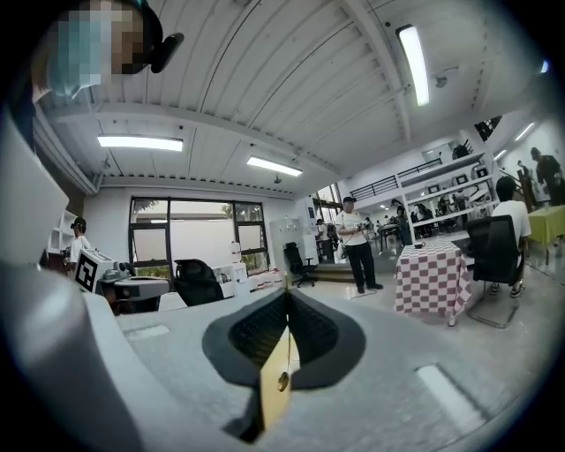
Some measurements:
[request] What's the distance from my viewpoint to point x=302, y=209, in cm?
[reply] Maybe 533.6cm.
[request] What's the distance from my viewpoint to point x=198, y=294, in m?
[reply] 0.807m from the camera.
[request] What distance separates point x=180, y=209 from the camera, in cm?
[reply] 302.2cm.
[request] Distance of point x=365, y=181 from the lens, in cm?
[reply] Roughly 604.2cm.
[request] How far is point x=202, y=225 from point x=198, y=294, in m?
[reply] About 3.029m.
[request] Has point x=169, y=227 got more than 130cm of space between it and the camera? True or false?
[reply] true
